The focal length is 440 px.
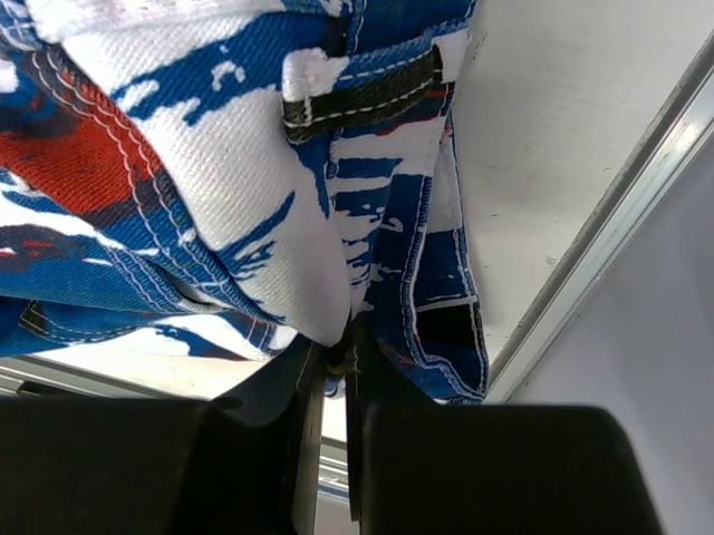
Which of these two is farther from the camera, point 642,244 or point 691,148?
point 642,244

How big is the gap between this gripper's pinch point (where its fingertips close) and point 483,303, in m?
0.07

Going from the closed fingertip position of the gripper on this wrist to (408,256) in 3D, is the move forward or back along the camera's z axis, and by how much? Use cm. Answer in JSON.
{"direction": "back", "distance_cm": 2.0}

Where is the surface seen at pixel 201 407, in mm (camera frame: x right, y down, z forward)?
(-14, 12, 40)

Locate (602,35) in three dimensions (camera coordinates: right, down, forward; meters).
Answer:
(0.062, -0.061, 0.109)

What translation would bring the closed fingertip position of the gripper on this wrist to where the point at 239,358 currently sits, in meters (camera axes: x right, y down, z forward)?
(-0.047, 0.022, 0.049)

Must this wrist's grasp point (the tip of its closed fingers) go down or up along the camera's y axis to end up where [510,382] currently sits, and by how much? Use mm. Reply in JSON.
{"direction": "down", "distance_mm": 41}

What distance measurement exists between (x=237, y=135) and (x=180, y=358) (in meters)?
0.24

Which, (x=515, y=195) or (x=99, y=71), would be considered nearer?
(x=99, y=71)

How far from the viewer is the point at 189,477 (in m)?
0.04

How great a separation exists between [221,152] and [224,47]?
0.01 m

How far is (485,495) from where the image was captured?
1.15 inches

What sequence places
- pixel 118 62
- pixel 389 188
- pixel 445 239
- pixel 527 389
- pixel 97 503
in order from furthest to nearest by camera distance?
pixel 527 389, pixel 445 239, pixel 389 188, pixel 118 62, pixel 97 503

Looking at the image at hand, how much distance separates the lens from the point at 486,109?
0.421 ft

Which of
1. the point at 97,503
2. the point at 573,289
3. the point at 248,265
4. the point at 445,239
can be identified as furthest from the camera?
the point at 573,289

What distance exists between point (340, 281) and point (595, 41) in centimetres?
8.9

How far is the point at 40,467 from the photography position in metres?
0.03

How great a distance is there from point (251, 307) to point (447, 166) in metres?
0.07

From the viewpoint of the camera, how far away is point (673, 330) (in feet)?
0.52

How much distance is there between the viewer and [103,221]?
3.20 inches

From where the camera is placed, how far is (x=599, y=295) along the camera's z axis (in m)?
0.18

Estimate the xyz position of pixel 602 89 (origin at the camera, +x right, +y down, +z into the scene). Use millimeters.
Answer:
(67, -50, 118)

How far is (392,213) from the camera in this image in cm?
12.0

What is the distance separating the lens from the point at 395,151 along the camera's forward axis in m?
0.10

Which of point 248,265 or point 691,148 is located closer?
point 248,265

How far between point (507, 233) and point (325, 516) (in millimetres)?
393
